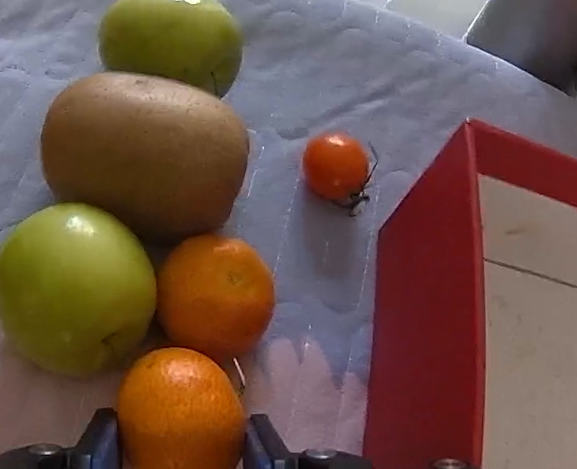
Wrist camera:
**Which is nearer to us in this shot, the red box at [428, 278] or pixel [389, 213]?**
The red box at [428, 278].

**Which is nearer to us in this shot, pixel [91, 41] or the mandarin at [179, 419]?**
The mandarin at [179, 419].

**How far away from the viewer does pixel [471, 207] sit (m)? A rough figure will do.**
Approx. 0.15 m.

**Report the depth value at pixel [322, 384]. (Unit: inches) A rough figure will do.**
Approx. 7 in.

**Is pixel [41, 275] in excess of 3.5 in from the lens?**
Yes.

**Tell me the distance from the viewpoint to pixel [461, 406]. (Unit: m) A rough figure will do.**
Approx. 0.13 m.

